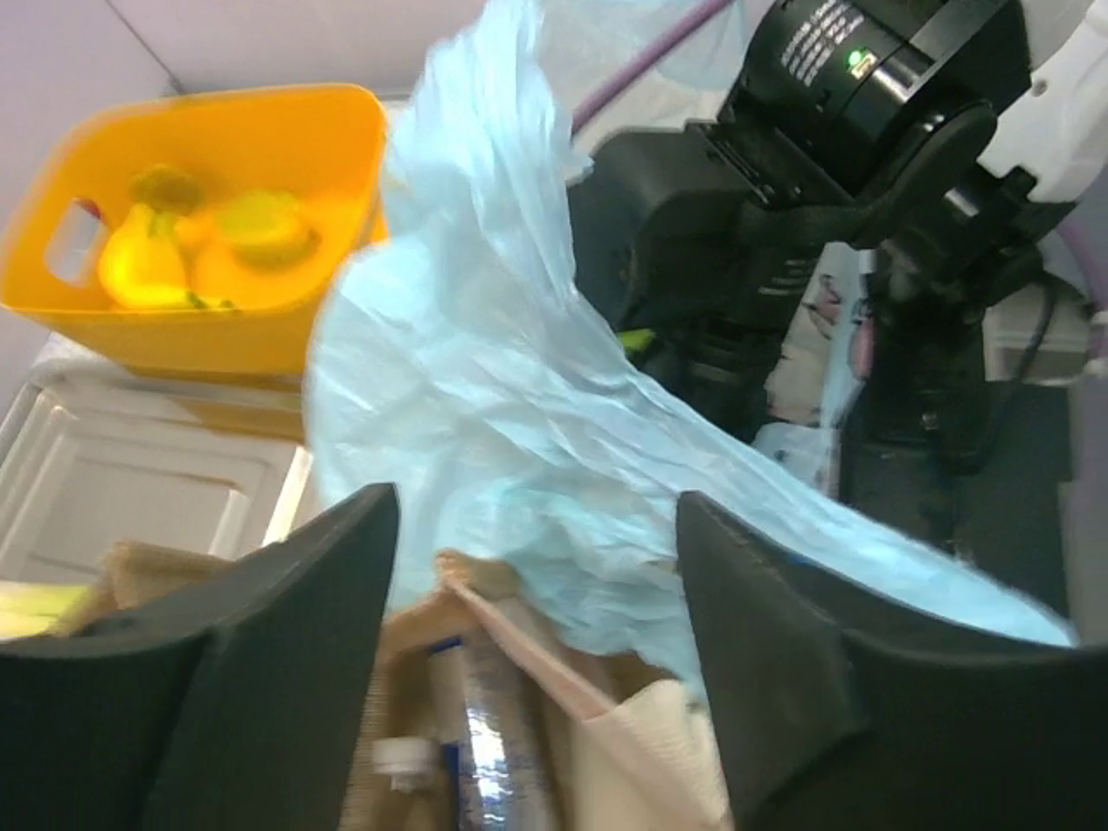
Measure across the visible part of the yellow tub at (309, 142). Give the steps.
Actual size ≈ 22.9 cm
Edge pixels: (193, 96), (193, 373)
Size in the image = 373 - 96 = 277 px
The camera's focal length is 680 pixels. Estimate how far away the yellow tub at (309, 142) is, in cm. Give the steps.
Distance = focal length · actual size / size in the image = 680 · 22.9 / 277 = 56.2 cm
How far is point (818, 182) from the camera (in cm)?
23.5
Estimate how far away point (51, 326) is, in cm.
51.4
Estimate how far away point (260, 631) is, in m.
0.08
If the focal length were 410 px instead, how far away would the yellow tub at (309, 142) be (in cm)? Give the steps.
Distance = focal length · actual size / size in the image = 410 · 22.9 / 277 = 33.9 cm
